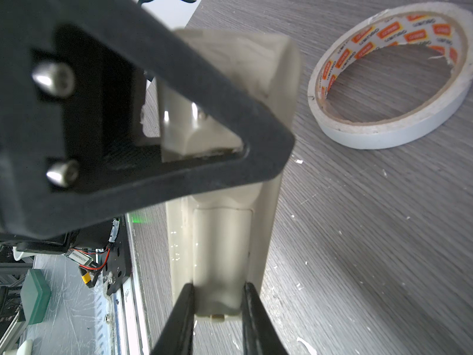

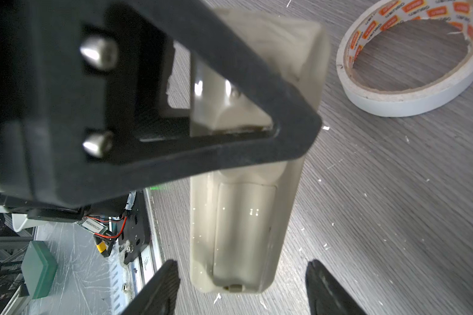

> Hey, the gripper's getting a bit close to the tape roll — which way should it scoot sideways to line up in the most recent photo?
right
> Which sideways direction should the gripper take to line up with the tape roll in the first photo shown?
right
